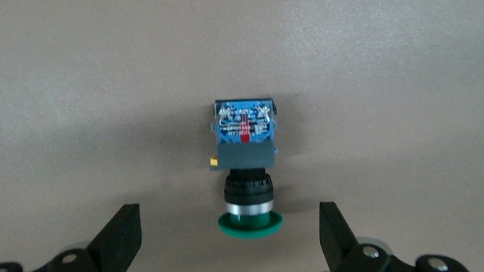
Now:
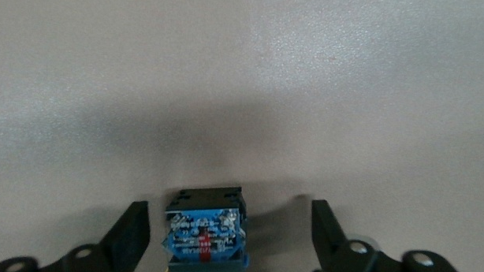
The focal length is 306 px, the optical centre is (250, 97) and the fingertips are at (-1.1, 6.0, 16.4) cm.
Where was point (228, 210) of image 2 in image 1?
[263, 102]
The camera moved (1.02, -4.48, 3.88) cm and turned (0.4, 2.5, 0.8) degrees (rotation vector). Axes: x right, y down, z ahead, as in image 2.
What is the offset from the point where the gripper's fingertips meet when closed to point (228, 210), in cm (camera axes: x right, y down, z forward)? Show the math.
In image 1: (263, 102)
Lens distortion: small
Corrected for the turn = (263, 102) rotated by (-0.4, -2.5, -0.8) degrees = (250, 104)
Shift in y = 104 − 210 = -106 px
Pixels from centre = 104 − 97 = 7 px
Depth = (focal length × move down − pixels from centre × move ahead) ÷ shift = (306 × (-4.48) − 7 × 3.88) ÷ (-106) = (-1370.88 − 27.16) ÷ (-106) = -1398.04 ÷ (-106) = 13.2 cm
Right of the camera = (x − centre x) × depth ÷ focal length = (228 − 250) × 13.2 ÷ 306 = -0.9 cm
Down from the camera = (y − centre y) × depth ÷ focal length = (210 − 97) × 13.2 ÷ 306 = 4.9 cm
Offset = (right, down, depth) − fingertips = (-0.9, 4.9, 13.2) − (-1.1, 6.0, 16.4) = (0.2, -1.1, -3.2) cm
Between the fingers? maybe
